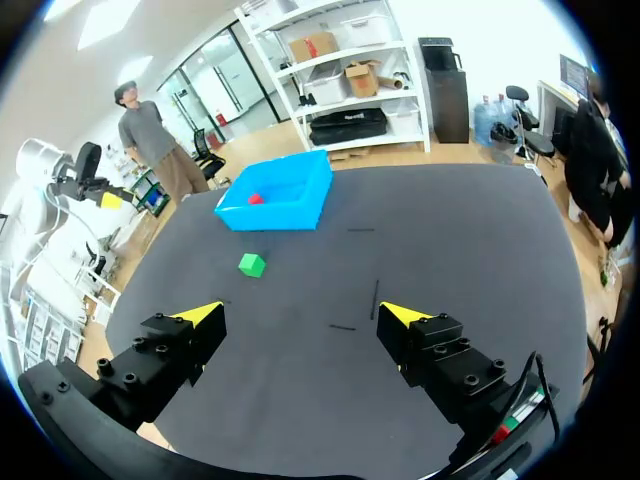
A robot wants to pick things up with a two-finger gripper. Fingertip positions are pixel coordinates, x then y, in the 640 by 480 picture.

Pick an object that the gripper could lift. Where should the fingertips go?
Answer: [[248, 286], [259, 251]]

